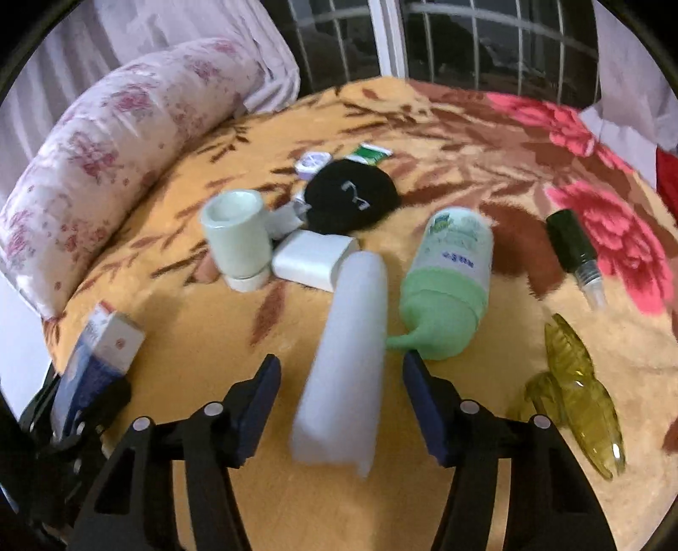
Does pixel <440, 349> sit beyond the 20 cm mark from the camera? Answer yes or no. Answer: No.
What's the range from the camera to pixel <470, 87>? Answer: About 41.9 cm.
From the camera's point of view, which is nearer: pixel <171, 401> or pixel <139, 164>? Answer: Pixel <171, 401>.
